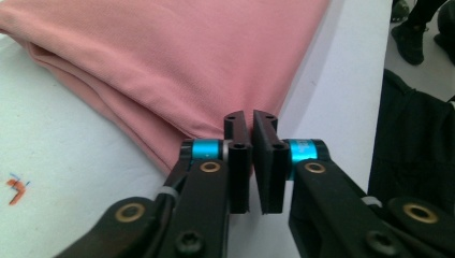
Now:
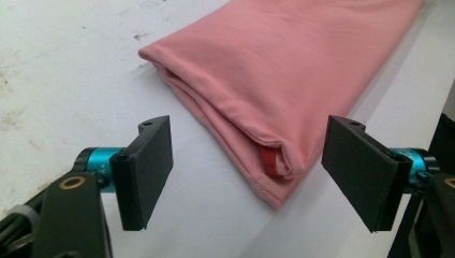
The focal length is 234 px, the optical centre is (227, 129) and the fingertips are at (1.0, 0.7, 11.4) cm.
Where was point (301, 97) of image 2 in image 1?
[237, 63]
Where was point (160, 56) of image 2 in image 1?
[14, 24]
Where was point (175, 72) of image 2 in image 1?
[45, 47]
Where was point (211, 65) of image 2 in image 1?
[105, 29]
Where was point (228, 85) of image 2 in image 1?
[135, 57]
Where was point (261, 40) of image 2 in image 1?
out of view
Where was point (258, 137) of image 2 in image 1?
[189, 129]
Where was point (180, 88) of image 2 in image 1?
[62, 70]
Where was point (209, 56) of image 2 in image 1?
[100, 17]
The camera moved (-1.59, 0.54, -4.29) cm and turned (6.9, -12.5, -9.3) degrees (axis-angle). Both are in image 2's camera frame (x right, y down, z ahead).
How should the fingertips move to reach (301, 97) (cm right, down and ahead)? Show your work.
Match in image 1: (237, 63)
Lens distortion: small
With the camera's turn undone = (237, 63) rotated by (-6.9, 12.5, 9.3) degrees = (297, 97)
Parallax in x = 297 - 301 = -4 px, too small to triangulate
Depth by eye ≈ 18.6 cm
Right of the camera = (x - centre x) × depth / focal length = (301 - 227) × 18.6 / 234 = 5.9 cm
Down from the camera = (y - centre y) × depth / focal length = (97 - 129) × 18.6 / 234 = -2.5 cm
From the fingertips = (right, down, depth) - fingertips = (5.9, -2.5, 18.6) - (1.0, 0.7, 11.4) = (4.9, -3.2, 7.2) cm
Between the fingers? no
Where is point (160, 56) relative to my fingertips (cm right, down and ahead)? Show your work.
Match in image 1: (14, 24)
Lens distortion: small
With the camera's turn undone = (14, 24) rotated by (-6.9, 12.5, 9.3) degrees = (113, 45)
Parallax in x = 113 - 160 = -47 px
Pixels from centre = 113 - 227 = -114 px
Depth = (focal length × move right - pixels from centre × move ahead) / parallax = (234 × (-1.59) - (-114) × (-4.29)) / (-47) = (-372.06 - 489.06) / (-47) = -861.12 / (-47) = 18.3 cm
Right of the camera = (x - centre x) × depth / focal length = (160 - 227) × 18.3 / 234 = -5.2 cm
Down from the camera = (y - centre y) × depth / focal length = (56 - 129) × 18.3 / 234 = -5.7 cm
From the fingertips = (right, down, depth) - fingertips = (-5.2, -5.7, 18.3) - (1.0, 0.7, 11.4) = (-6.2, -6.4, 6.9) cm
Between the fingers? no
